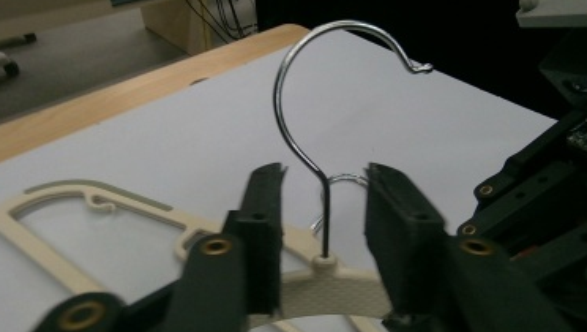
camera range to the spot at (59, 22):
46 inches.
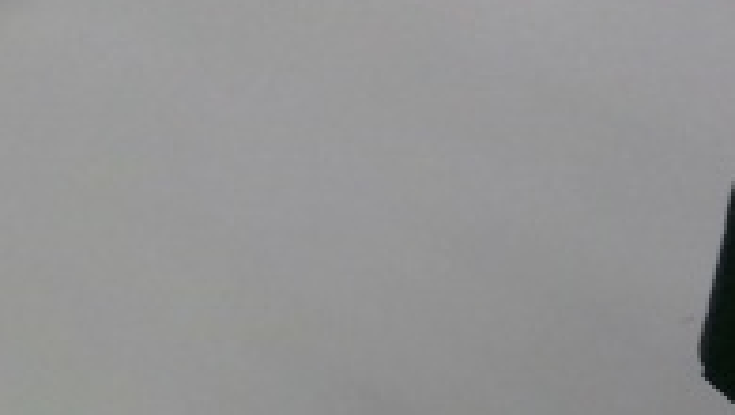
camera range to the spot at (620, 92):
14 inches.
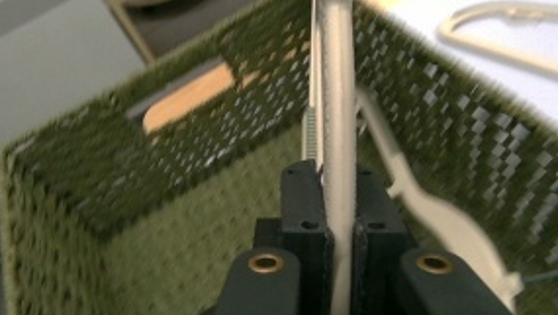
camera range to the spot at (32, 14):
47 inches.
